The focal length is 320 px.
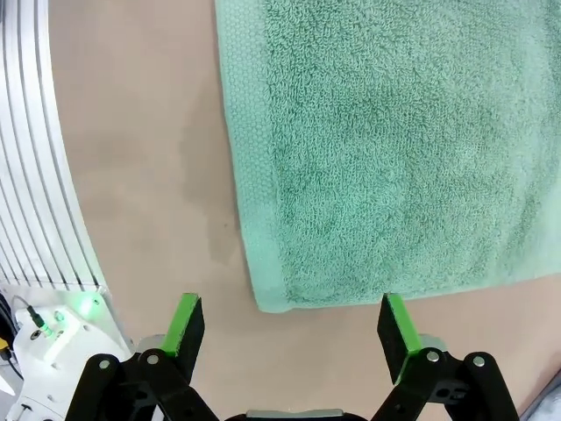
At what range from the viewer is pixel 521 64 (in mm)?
110

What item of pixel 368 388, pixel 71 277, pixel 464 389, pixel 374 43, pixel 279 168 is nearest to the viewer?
pixel 464 389

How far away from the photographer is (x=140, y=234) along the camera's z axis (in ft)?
0.517

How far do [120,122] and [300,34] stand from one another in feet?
0.294

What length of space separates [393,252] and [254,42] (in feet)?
0.392

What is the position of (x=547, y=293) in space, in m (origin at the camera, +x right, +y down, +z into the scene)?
(0.196, 0.057, 0.171)

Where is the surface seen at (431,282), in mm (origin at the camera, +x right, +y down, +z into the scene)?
(85, 38, 165)

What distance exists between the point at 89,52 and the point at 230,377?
0.726 ft

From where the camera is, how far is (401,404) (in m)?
0.070

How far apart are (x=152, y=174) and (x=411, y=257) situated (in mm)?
138

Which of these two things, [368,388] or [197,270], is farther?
[368,388]

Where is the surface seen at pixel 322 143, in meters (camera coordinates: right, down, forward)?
(0.017, -0.031, 0.135)

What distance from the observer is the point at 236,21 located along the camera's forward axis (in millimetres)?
112

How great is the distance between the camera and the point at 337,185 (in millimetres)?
142

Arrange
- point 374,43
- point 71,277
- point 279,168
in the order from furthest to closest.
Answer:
point 71,277, point 279,168, point 374,43

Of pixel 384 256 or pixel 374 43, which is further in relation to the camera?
pixel 384 256

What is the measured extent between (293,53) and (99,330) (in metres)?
0.419

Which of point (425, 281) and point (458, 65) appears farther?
point (425, 281)

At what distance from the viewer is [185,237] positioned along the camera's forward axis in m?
0.157

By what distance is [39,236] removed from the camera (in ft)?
1.065

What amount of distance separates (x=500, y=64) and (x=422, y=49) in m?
0.043

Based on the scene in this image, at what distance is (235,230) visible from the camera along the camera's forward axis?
0.507 feet

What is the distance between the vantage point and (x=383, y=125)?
130 millimetres
